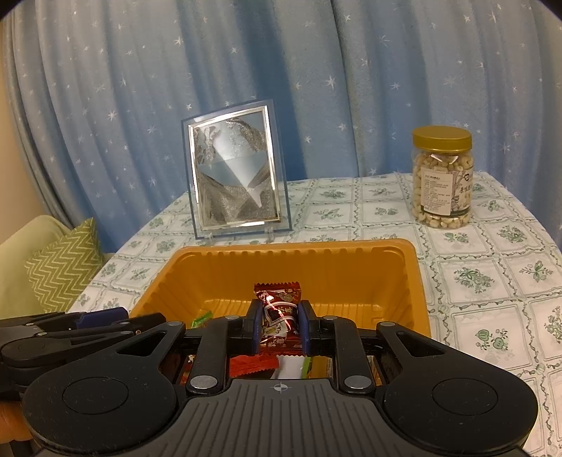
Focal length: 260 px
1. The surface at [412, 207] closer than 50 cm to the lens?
Yes
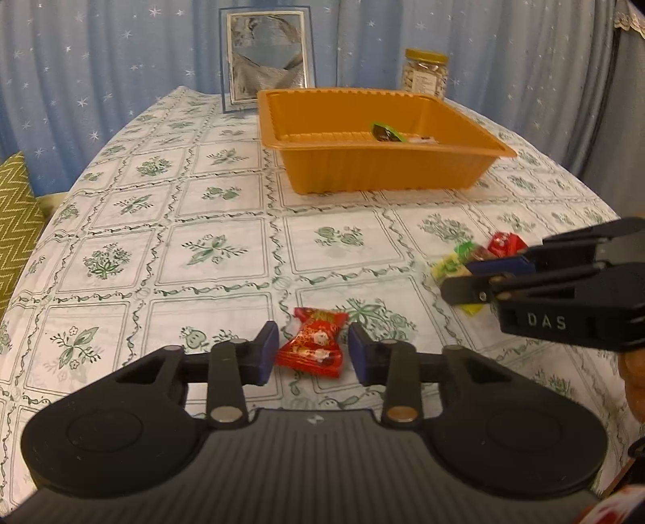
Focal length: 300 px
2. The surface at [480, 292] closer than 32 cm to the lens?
Yes
